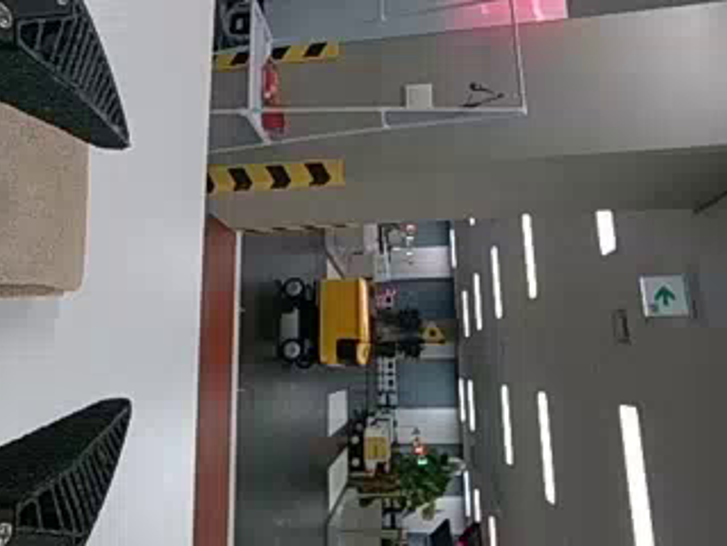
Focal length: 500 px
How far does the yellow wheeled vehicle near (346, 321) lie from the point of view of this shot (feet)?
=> 13.6 feet
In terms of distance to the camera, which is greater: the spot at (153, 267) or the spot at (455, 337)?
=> The spot at (455, 337)
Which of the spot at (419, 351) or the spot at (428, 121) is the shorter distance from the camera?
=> The spot at (428, 121)
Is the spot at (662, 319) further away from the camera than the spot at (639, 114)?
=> Yes
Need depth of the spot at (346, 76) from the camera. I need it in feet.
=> 7.8 feet
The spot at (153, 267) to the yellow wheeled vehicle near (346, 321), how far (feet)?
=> 12.0 feet
